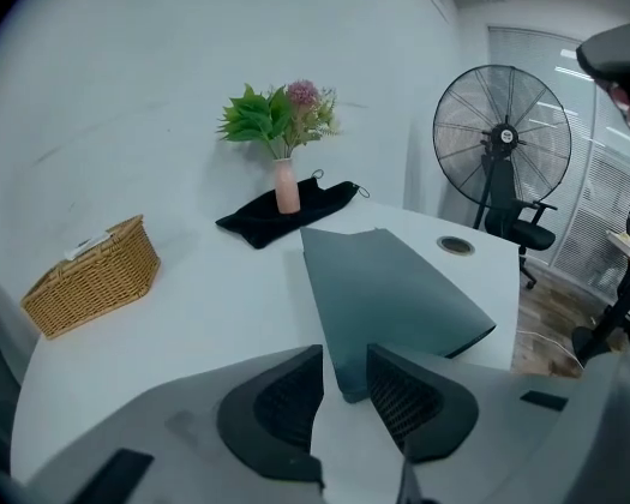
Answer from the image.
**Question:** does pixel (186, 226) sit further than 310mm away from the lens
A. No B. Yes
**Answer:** B

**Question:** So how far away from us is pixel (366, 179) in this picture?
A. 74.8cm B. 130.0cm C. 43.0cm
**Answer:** A

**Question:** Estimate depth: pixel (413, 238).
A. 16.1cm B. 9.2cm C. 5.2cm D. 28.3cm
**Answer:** D

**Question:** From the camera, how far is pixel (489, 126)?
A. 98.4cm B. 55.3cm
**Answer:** B

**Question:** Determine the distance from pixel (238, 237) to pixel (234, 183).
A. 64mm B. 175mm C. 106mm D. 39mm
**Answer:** B

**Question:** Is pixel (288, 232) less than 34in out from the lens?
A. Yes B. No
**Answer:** A

